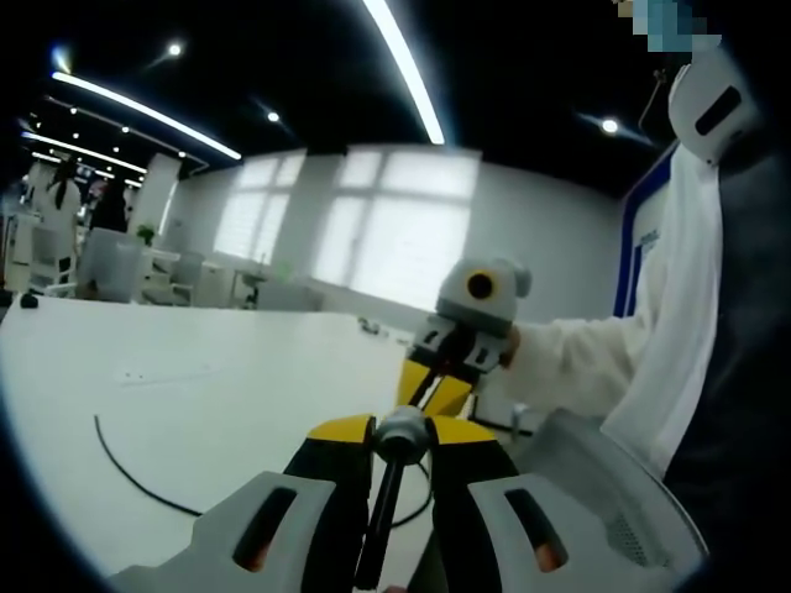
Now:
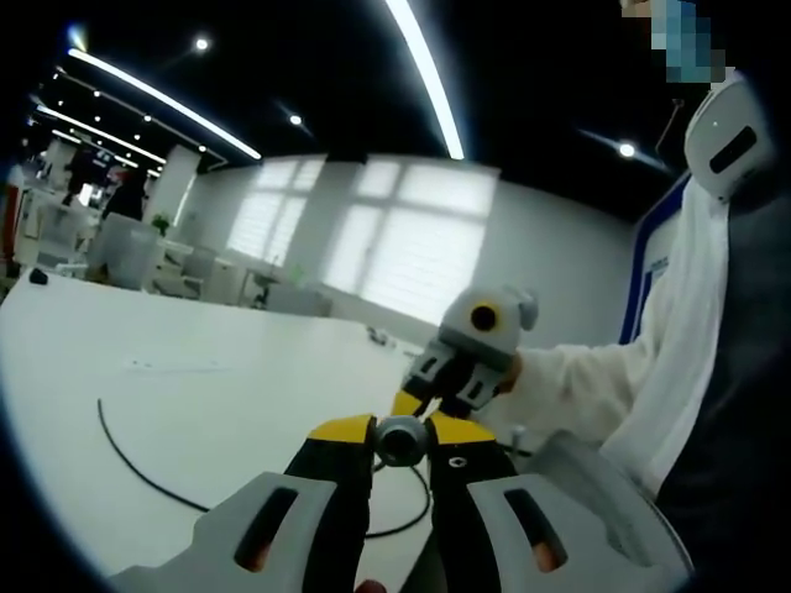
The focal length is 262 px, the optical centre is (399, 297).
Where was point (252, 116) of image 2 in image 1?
[230, 117]
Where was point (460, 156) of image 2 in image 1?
[441, 140]
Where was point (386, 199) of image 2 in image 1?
[369, 189]
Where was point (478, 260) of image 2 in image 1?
[466, 242]
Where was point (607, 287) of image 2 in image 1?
[597, 262]
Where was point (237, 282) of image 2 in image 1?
[227, 284]
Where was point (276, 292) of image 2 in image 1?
[265, 290]
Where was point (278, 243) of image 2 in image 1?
[264, 242]
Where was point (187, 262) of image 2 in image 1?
[175, 269]
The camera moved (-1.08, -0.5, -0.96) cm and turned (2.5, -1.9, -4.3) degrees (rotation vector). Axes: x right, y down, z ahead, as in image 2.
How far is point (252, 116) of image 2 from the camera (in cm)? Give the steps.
Same point in image 1: (230, 117)
Lens distortion: too large to triangulate
Estimated depth ≈ 263.6 cm
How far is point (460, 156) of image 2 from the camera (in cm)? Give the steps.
Same point in image 1: (441, 140)
Lens distortion: too large to triangulate
Estimated depth ≈ 225.8 cm
